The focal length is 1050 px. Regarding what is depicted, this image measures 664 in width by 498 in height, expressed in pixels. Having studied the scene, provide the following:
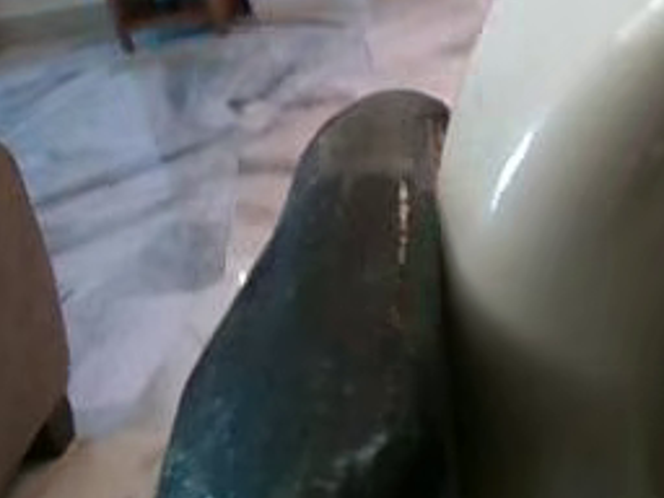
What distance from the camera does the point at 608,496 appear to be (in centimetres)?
7.5

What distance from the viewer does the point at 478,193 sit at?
6.6 centimetres

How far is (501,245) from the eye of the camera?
6.5 cm

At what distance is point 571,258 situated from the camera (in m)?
0.062

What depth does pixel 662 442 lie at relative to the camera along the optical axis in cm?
7.2

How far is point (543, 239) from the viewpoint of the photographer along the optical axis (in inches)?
2.46

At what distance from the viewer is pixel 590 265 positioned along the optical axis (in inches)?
2.45
